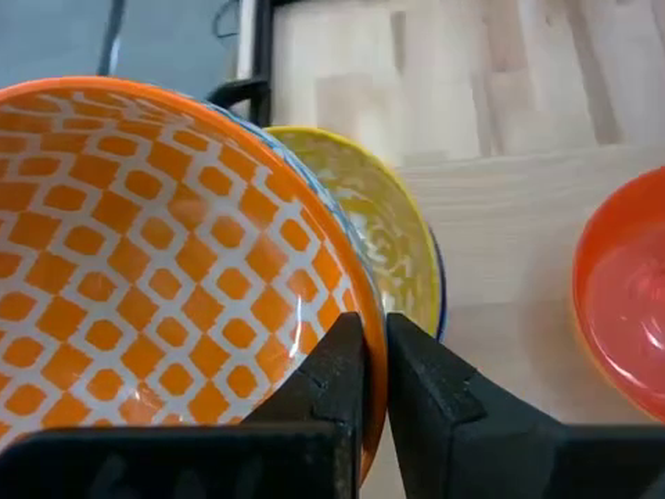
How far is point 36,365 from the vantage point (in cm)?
13.8

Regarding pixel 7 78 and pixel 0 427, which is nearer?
pixel 0 427

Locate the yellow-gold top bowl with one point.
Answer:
[380,237]

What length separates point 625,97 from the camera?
41.0cm

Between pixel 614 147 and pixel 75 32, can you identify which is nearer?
pixel 614 147

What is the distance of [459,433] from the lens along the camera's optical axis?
55 mm

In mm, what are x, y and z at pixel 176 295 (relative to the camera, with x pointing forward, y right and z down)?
(146, -51, 15)

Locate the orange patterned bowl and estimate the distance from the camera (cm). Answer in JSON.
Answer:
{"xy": [112, 277], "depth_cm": 14.5}

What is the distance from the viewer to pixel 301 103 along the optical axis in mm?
497

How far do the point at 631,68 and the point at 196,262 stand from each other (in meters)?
0.46

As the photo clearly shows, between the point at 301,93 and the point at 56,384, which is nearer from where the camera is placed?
the point at 56,384

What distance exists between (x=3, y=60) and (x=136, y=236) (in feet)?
8.57

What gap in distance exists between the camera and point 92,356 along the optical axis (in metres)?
0.14

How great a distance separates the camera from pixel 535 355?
23.1cm

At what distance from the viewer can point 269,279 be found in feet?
0.45

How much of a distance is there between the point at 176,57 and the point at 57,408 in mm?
1986

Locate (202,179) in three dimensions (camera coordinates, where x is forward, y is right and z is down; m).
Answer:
(0.128, -0.037, -0.020)

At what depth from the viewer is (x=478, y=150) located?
428mm
